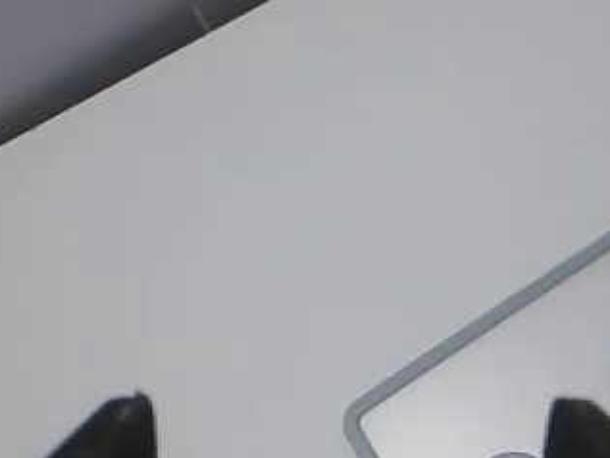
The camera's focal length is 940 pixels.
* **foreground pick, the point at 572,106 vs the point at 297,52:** The point at 572,106
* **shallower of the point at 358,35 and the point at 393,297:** The point at 393,297
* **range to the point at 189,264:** 20.4 in
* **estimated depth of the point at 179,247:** 20.7 in
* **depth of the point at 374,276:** 18.9 in
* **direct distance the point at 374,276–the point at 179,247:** 4.5 in
